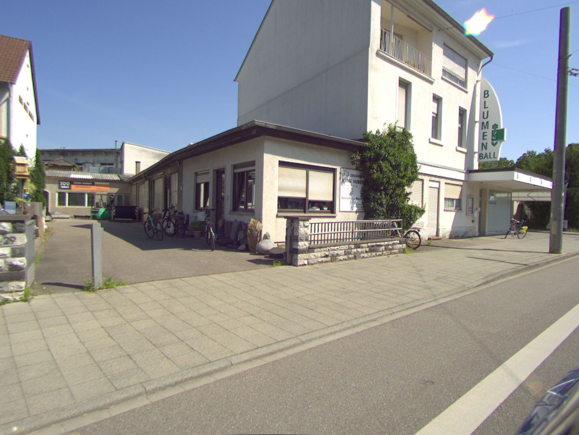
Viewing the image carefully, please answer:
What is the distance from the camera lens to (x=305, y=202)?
1304 cm

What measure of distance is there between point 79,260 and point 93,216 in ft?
75.3

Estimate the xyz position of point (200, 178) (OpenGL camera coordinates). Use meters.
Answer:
(-3.21, 1.35, -12.76)

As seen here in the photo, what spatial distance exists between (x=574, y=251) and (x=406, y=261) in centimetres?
938

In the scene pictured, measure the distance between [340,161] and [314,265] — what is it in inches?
197

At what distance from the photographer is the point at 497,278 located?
343 inches

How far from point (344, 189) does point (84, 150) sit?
36.7 meters

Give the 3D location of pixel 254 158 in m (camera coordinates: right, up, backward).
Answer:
(-1.00, 1.59, -9.96)

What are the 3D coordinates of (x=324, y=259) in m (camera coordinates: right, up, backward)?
(0.88, -1.01, -9.19)

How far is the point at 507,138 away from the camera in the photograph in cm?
1950

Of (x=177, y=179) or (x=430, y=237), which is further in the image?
(x=430, y=237)

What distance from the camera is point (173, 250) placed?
984 cm

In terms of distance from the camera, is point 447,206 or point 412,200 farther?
point 447,206

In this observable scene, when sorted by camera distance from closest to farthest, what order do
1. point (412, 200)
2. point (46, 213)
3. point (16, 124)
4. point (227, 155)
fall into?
point (227, 155)
point (412, 200)
point (16, 124)
point (46, 213)

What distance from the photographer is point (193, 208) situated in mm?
12803

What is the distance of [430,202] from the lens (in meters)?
17.3

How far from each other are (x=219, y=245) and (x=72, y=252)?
3.81 meters

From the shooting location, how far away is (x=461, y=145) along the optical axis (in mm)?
19051

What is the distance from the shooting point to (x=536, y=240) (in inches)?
762

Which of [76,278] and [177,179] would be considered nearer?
[76,278]

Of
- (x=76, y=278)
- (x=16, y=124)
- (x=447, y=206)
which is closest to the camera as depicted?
(x=76, y=278)

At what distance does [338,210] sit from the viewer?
1245 centimetres

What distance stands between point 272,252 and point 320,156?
4.63 meters
